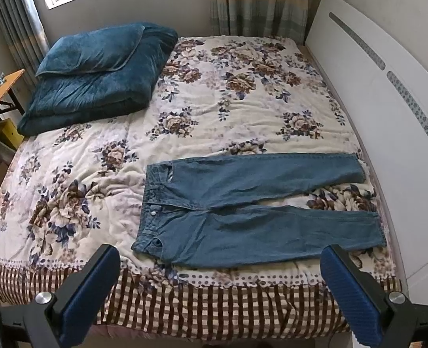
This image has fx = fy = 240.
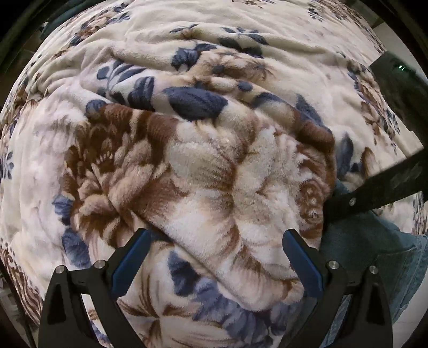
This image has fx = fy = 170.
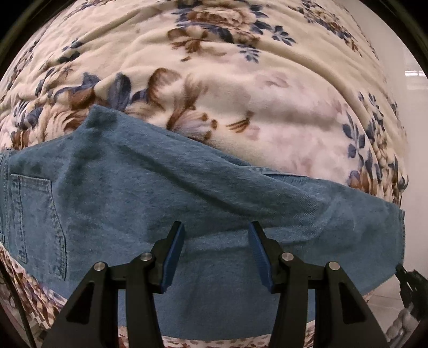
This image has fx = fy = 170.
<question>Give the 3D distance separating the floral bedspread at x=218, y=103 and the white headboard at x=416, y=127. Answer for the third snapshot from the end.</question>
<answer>35.5 inches</answer>
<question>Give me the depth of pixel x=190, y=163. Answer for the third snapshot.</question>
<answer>5.0 inches</answer>
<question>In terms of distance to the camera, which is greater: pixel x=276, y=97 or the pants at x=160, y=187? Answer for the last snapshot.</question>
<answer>pixel x=276, y=97</answer>
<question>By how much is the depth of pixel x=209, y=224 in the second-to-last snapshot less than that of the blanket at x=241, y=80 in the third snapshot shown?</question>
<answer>1.1 inches</answer>
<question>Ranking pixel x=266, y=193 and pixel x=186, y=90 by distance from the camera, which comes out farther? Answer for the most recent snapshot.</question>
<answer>pixel x=186, y=90</answer>
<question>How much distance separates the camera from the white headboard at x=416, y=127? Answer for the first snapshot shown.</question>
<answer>26.7 inches</answer>
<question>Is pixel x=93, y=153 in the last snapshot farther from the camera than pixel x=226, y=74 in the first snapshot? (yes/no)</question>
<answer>no</answer>
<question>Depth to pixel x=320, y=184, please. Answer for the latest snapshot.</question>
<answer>5.7 inches</answer>
